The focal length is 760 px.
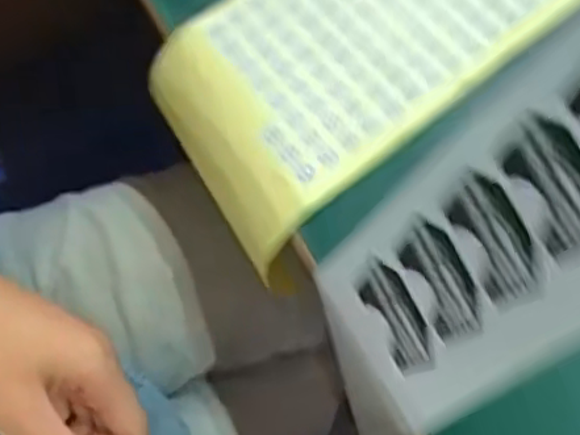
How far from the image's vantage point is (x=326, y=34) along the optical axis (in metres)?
0.33

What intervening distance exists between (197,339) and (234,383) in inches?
1.84

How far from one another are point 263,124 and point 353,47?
0.175 feet

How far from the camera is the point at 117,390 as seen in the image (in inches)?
14.98

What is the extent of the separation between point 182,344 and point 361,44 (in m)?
0.20

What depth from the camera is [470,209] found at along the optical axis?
228 mm

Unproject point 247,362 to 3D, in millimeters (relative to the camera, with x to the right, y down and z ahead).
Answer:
(-24, 85, 460)

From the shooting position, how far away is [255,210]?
32.2 cm

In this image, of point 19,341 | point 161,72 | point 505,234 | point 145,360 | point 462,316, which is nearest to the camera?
point 505,234

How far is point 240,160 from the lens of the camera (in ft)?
1.06

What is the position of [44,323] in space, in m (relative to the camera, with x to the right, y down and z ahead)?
(-0.114, 0.049, 0.373)

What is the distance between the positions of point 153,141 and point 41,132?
0.405 feet

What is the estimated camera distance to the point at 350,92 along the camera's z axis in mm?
322

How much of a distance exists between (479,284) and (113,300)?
0.900 ft

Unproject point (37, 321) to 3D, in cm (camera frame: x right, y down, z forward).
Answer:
(-11.6, 4.8, 37.3)

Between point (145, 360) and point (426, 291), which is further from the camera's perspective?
point (145, 360)

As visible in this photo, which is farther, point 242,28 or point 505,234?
point 242,28

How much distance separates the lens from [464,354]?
0.24 meters

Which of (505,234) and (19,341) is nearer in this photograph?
(505,234)

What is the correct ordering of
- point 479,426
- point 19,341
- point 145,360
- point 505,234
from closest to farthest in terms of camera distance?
1. point 505,234
2. point 479,426
3. point 19,341
4. point 145,360

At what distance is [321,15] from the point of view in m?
0.34

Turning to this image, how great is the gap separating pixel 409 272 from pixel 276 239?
0.252 feet

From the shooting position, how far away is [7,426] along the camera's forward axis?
1.199 feet
